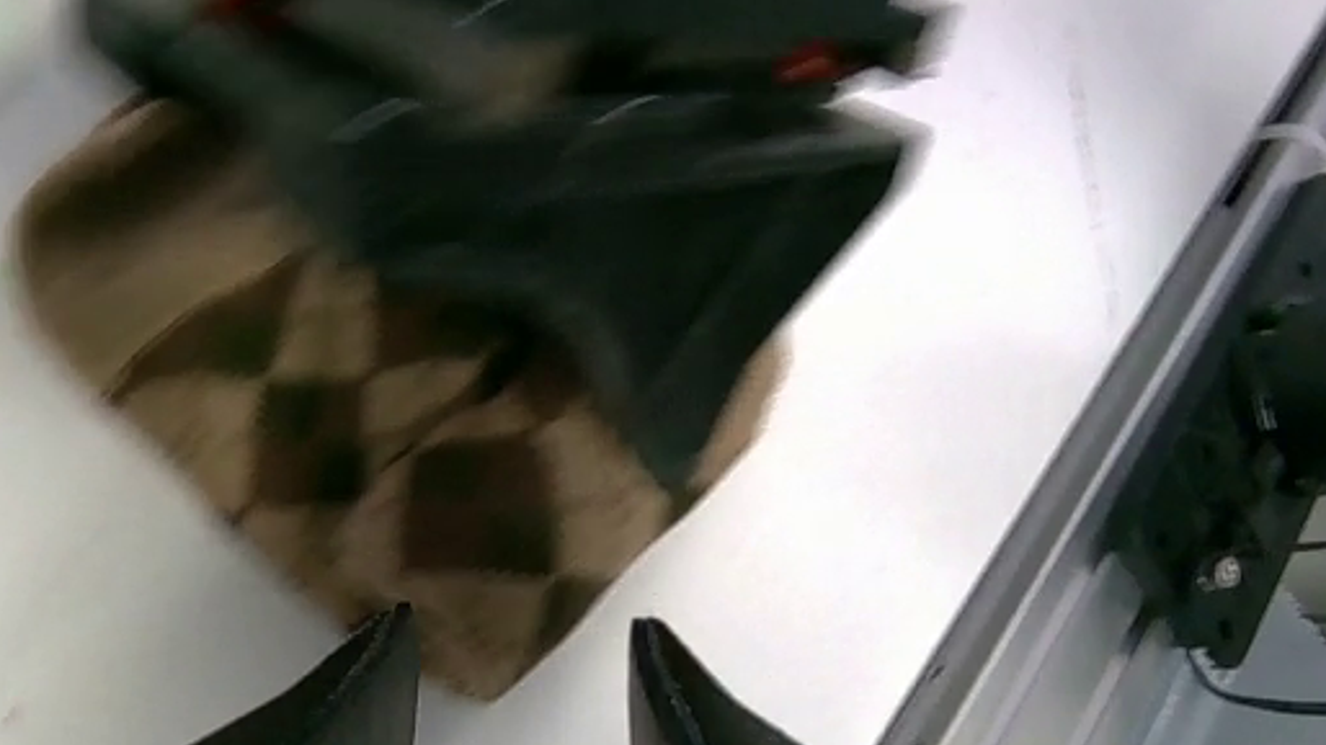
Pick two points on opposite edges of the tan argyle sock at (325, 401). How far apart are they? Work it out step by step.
Real size ≈ 12.0 cm
Edges: (25, 282), (658, 535)
Size in pixels = √((658 - 25)² + (535 - 282)²) = 682 px
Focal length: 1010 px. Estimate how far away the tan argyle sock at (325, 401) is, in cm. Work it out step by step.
Depth = focal length · real size / size in pixels = 1010 · 12.0 / 682 = 17.8 cm
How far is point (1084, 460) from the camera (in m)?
0.316
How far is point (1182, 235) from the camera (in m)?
0.355
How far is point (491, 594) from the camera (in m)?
0.175
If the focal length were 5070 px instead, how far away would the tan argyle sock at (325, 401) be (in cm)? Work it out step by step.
Depth = focal length · real size / size in pixels = 5070 · 12.0 / 682 = 89.2 cm
